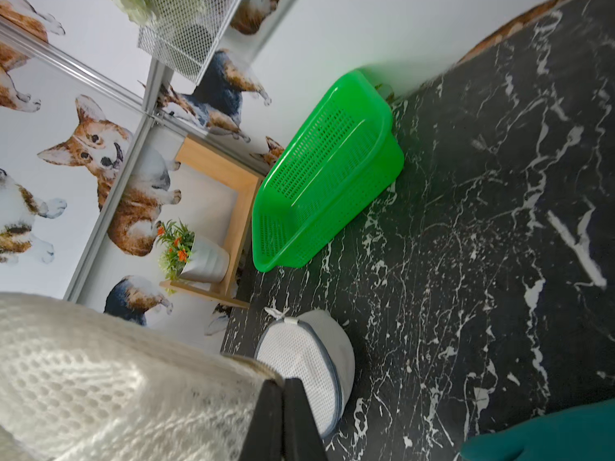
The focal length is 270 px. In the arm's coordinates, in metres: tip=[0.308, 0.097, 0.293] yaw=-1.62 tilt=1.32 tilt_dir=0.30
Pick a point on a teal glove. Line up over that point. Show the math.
Teal glove: at (601, 431)
Going straight down, the gripper lands at: (550, 441)
Error right in the picture ≈ 0.033 m
Error up in the picture ≈ 0.005 m
Picture right, in the arm's axes = (cos(yaw), sin(yaw)) = (cos(-1.62), sin(-1.62)) = (-0.049, -0.999)
Picture up, in the arm's axes = (-sin(yaw), cos(yaw)) = (0.999, -0.049)
Move = error right × picture right + error up × picture up = 0.033 × (-0.049, -0.999) + 0.005 × (0.999, -0.049) = (0.003, -0.033) m
Goal = tip + move = (0.308, 0.097) + (0.003, -0.033) = (0.311, 0.064) m
Distance to move = √(0.003² + (-0.033)²) = 0.033 m
Lined up before moving (within 0.02 m)? 0.033 ≥ 0.02, so no
